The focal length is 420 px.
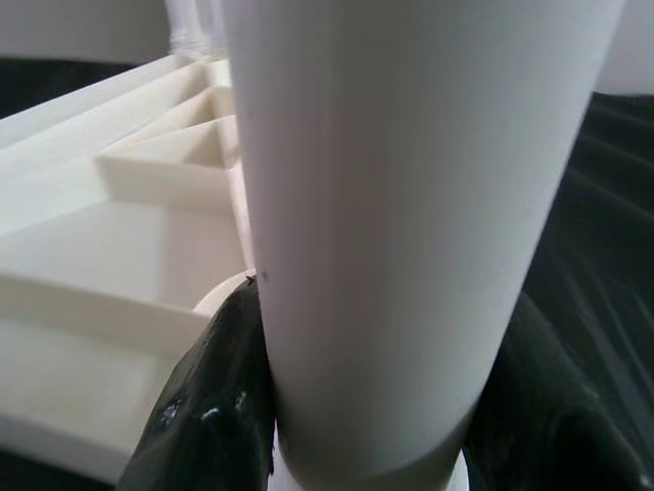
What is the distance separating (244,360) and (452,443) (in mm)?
35

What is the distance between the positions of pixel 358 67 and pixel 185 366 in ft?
0.167

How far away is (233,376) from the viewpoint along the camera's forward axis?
0.193 ft

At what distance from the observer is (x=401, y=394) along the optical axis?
55mm

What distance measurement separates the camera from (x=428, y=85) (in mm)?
44

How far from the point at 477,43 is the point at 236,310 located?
5.3 cm

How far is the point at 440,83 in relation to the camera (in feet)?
0.144

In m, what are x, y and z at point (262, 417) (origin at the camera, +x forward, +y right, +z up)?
(0.062, -0.010, -0.027)

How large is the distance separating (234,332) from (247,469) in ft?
0.066

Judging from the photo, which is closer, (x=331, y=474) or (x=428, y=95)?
(x=428, y=95)

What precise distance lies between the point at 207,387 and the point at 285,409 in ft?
0.048

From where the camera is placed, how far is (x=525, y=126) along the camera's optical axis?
4.9 cm

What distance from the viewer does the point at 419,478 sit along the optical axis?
0.065 metres

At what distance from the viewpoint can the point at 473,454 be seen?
0.067 m

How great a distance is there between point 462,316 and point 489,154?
20 millimetres

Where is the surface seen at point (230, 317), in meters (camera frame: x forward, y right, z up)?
(0.069, -0.017, -0.013)

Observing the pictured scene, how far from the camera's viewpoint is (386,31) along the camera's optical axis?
42 mm

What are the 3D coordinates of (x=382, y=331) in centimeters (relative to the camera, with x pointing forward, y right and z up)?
(5.2, 0.7, -1.2)

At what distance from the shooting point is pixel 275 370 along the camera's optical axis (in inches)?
2.51

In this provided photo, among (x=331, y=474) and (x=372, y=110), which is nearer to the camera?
(x=372, y=110)

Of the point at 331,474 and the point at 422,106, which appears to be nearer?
the point at 422,106
